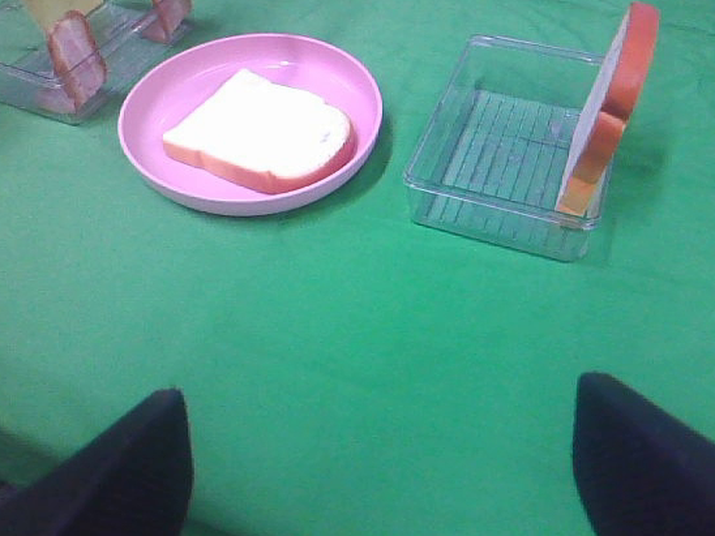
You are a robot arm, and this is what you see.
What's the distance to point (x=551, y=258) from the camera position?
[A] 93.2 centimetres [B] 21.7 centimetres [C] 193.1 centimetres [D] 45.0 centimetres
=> [D] 45.0 centimetres
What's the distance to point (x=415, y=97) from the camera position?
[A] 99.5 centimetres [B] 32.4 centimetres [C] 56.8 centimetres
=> [C] 56.8 centimetres
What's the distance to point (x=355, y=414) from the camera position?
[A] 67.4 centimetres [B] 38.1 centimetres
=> [B] 38.1 centimetres
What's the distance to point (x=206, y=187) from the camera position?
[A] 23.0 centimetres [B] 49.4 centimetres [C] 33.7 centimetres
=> [B] 49.4 centimetres
